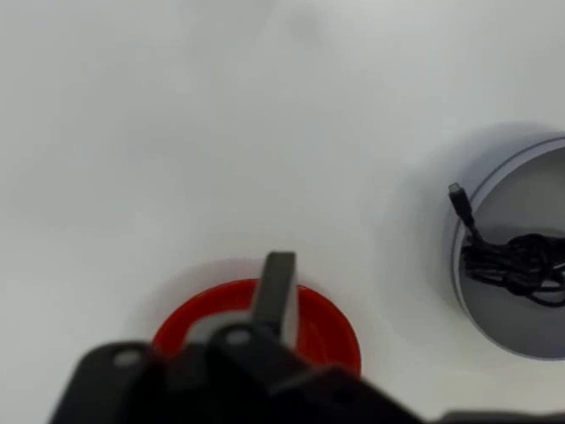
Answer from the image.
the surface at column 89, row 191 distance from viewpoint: 18.8 inches
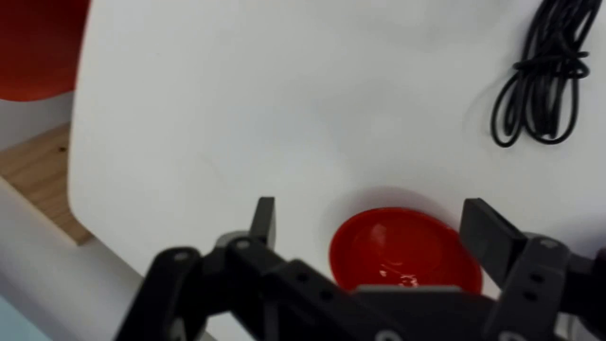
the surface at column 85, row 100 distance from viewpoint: 21.5 inches
